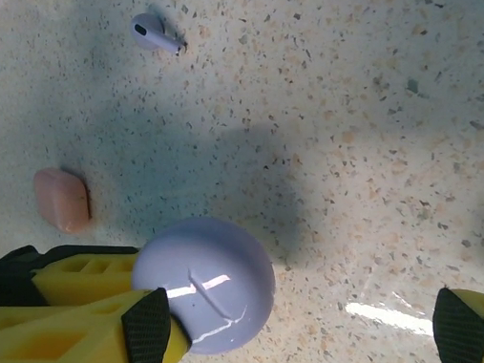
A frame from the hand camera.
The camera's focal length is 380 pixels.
Query: The lilac earbud at x=156, y=32 — how much sideways and how much up or down to line up?
a. 2.5 inches right, then 2.1 inches down
b. 2.5 inches right, then 2.1 inches up
c. 2.5 inches left, then 2.1 inches down
d. 2.5 inches left, then 2.1 inches up
Result: d.
Query: If the hand keeps moving straight where it points, how far until the fingertips are level with the salmon-pink rounded block at x=62, y=199?
a. 6.1 inches
b. 3.2 inches
c. 11.4 inches
d. 1.7 inches
Result: a.
Query: Q: lateral offset of the salmon-pink rounded block at x=62, y=199 from the end effector's fingertips.
a. 6.5 inches right
b. 6.5 inches left
Result: b.
